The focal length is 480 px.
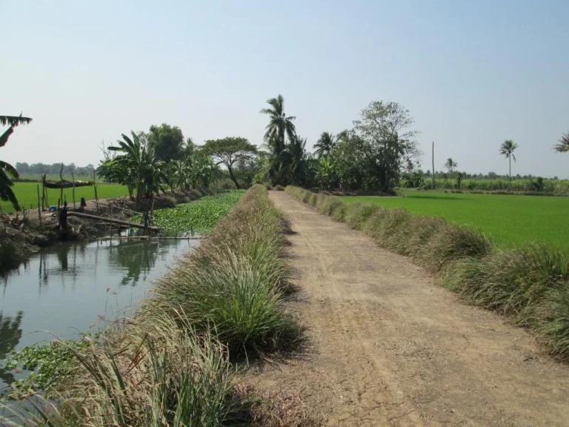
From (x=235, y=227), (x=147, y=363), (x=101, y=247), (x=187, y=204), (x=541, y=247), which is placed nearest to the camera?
(x=147, y=363)

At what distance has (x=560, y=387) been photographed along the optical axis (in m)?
4.78

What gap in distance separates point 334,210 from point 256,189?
61.9ft

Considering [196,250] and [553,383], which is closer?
[553,383]

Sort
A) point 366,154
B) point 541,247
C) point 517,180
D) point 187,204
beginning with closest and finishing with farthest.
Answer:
point 541,247 < point 187,204 < point 366,154 < point 517,180

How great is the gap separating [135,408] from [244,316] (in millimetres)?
2406

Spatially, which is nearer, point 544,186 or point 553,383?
point 553,383

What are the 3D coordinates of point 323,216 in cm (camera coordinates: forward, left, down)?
(2675, -219, 15)

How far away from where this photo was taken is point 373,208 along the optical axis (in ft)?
63.9

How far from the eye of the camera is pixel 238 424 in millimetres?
3762

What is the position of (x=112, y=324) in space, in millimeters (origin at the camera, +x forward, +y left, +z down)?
(5586, 2013, 1300)

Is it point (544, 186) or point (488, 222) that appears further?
point (544, 186)

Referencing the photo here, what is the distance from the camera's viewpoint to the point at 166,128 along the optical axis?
79.8 meters

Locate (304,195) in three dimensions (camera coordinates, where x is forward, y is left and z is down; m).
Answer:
(41.56, -1.78, -1.59)

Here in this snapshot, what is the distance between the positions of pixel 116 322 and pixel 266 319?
6.11 ft

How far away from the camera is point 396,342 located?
603 cm

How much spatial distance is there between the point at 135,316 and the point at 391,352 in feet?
10.4

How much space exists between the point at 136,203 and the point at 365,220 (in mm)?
17948

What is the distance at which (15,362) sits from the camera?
22.9 feet

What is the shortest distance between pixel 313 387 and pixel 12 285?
11.4m

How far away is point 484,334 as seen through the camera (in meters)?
6.44

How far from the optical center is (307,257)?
41.7ft

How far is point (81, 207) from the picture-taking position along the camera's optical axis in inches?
984
